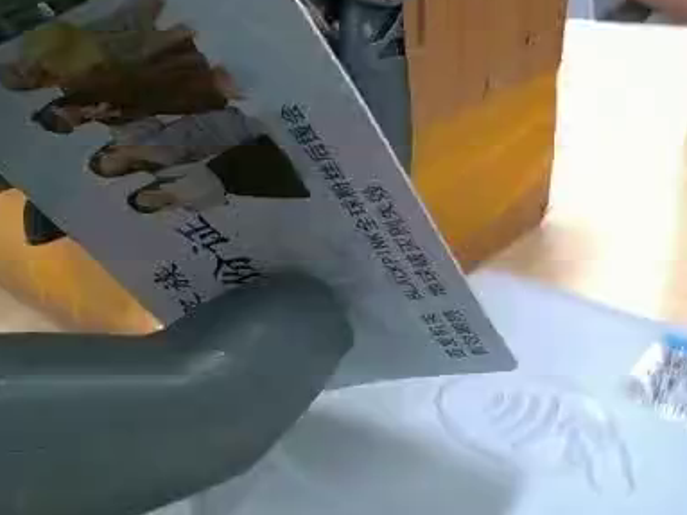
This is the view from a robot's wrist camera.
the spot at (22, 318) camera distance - 0.245 meters
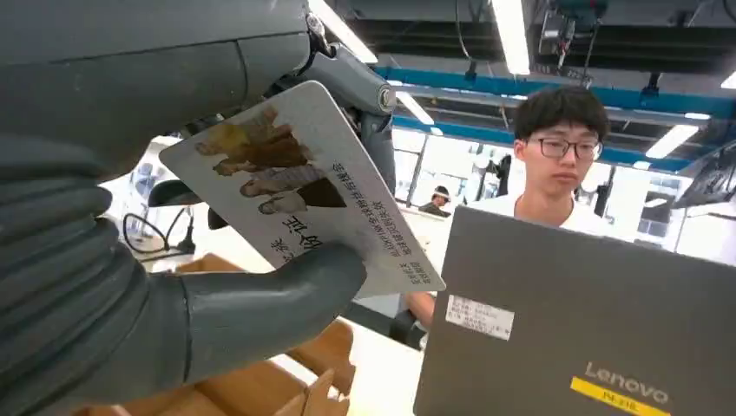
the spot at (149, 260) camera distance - 0.686 meters
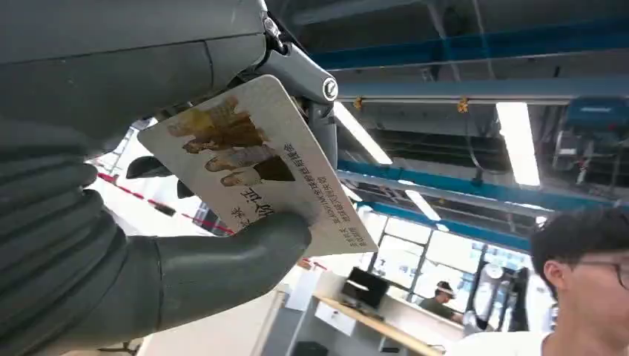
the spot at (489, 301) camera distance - 1.468 meters
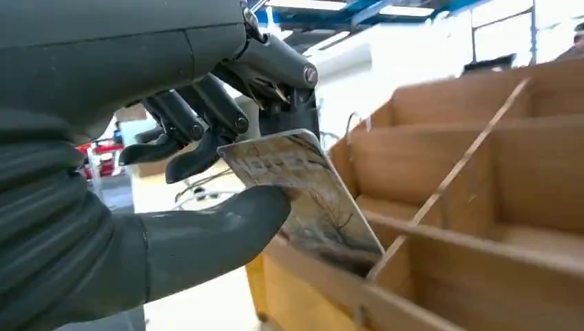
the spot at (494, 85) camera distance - 0.199 meters
